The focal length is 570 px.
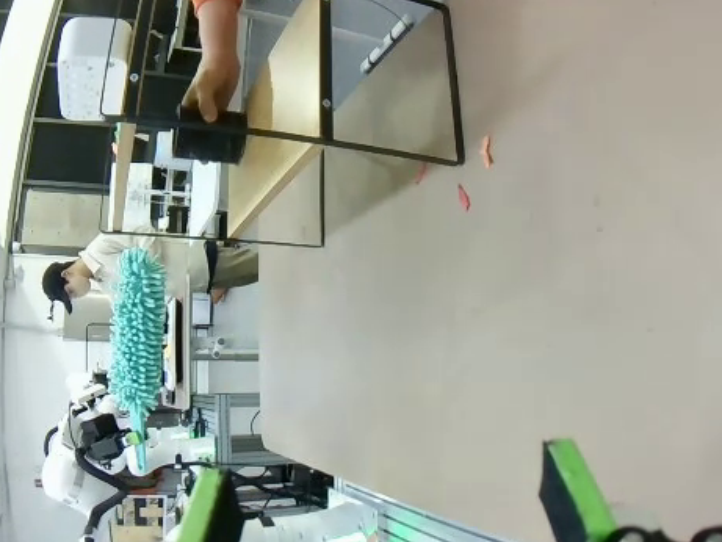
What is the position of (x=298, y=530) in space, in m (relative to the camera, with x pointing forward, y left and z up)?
(0.993, 0.122, -0.494)

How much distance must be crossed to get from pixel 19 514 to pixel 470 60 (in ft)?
21.708

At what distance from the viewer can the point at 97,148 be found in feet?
18.372

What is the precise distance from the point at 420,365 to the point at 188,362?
82.17 inches

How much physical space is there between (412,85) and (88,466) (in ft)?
3.091

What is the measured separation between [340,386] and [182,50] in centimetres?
628.1

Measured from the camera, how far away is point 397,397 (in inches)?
26.92

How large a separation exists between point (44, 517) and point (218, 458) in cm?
450.7

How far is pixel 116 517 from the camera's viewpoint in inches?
112.60

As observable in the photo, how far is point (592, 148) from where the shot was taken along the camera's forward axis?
41.6 cm

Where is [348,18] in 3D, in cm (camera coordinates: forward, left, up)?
(226.2, 5.7, 109.1)

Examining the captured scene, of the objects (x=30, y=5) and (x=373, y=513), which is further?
(x=30, y=5)

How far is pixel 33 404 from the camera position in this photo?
5.225 m

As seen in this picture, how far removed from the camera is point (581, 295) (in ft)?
1.388

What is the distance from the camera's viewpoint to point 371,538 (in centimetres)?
98.3

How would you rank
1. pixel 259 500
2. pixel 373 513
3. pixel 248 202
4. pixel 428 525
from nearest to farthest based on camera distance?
pixel 248 202
pixel 428 525
pixel 373 513
pixel 259 500

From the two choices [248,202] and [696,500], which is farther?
[248,202]

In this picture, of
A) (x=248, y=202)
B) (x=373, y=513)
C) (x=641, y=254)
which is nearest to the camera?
(x=641, y=254)

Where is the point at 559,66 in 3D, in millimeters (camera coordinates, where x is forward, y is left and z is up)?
(450, -173, 180)

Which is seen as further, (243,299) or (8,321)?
(8,321)

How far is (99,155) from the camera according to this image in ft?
18.411

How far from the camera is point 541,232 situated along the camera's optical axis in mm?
468

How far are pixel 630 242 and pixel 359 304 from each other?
468mm
